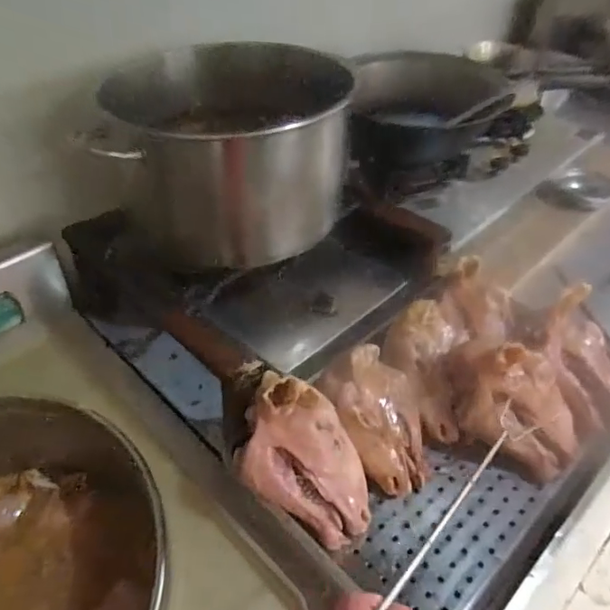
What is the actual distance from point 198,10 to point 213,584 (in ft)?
6.252

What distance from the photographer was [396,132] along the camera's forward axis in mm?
1053

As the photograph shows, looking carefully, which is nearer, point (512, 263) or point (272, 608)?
point (272, 608)

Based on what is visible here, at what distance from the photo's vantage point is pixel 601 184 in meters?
1.220

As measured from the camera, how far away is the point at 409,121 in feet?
3.440

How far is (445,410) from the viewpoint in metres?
0.770

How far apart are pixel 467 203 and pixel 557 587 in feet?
3.258

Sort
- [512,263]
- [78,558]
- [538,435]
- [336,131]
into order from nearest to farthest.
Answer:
1. [538,435]
2. [336,131]
3. [78,558]
4. [512,263]

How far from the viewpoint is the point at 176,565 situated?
0.667 meters

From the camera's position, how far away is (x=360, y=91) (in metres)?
1.007

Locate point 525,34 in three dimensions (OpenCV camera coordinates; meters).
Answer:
(0.763, -0.937, 1.848)

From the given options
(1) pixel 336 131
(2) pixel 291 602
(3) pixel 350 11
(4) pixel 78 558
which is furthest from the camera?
(3) pixel 350 11

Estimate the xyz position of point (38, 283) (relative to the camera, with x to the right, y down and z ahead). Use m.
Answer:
(-0.521, -0.043, 1.005)

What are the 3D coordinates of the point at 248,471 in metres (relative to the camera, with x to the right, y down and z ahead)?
(-0.069, 0.205, 0.647)

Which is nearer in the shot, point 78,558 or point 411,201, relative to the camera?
point 78,558

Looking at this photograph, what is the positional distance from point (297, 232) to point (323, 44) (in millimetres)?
1521

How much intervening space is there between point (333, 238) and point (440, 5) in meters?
1.486

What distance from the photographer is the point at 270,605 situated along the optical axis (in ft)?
2.133

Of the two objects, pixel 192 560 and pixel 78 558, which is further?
pixel 78 558

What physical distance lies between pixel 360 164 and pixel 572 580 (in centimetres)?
118.2

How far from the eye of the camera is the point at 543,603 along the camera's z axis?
1.331 meters

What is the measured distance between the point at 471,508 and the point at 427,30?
72.71 inches

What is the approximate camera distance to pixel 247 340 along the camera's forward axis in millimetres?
855
